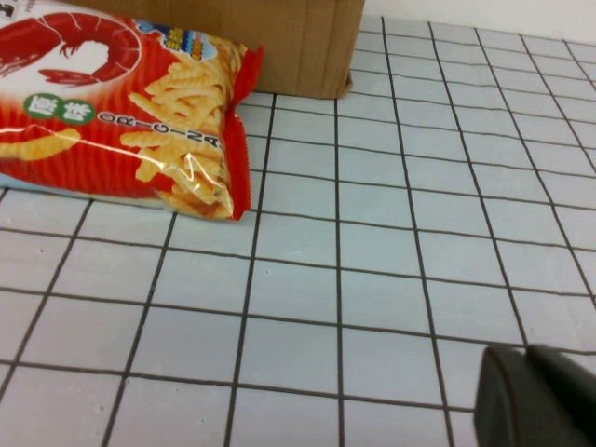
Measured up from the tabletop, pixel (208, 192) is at 2.8 cm.
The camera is 23.0 cm above the tabletop.
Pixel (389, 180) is 0.0 cm above the tabletop.
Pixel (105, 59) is 6.4 cm above the tabletop.
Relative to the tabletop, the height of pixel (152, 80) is 5.7 cm.
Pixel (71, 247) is 0.0 cm above the tabletop.
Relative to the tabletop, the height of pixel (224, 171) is 3.4 cm.
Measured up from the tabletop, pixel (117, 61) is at 6.3 cm.
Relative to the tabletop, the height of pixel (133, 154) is 4.3 cm.
